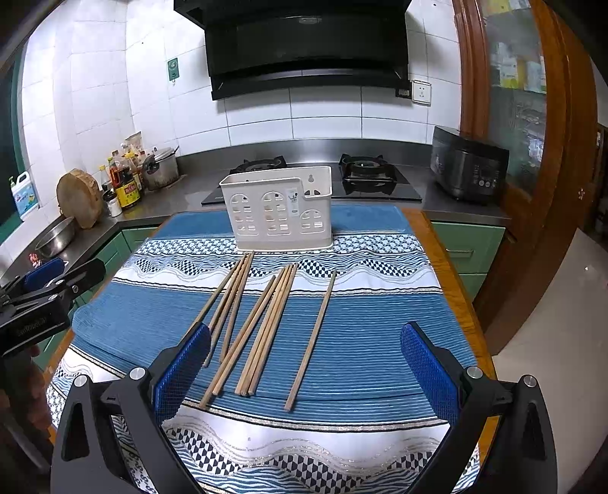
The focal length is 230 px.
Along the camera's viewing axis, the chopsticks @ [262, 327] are 0.301 meters out.
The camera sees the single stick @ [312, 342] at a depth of 0.279 meters.
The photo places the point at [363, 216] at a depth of 0.548 meters.
